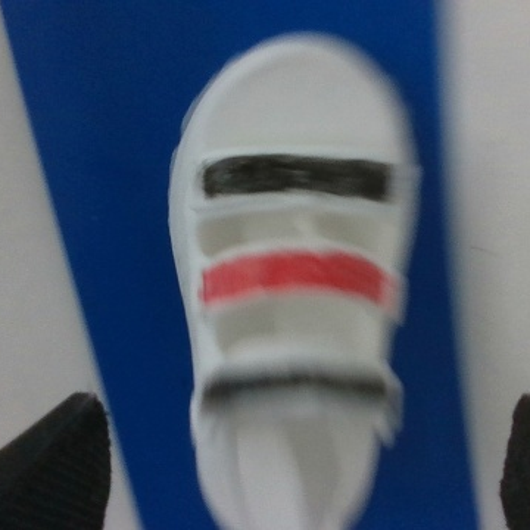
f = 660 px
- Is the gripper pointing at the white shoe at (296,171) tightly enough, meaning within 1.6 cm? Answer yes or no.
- no
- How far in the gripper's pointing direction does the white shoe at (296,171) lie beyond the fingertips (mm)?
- 60 mm
